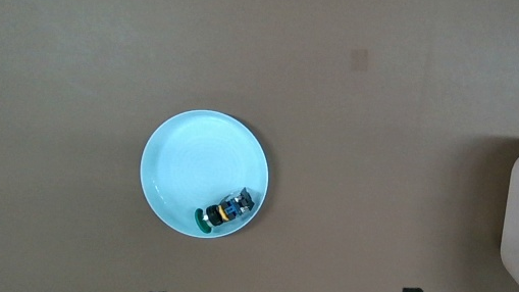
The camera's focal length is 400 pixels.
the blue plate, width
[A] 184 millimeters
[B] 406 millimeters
[A] 184 millimeters
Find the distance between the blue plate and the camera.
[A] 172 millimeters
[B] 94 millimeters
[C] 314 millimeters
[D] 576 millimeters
[D] 576 millimeters
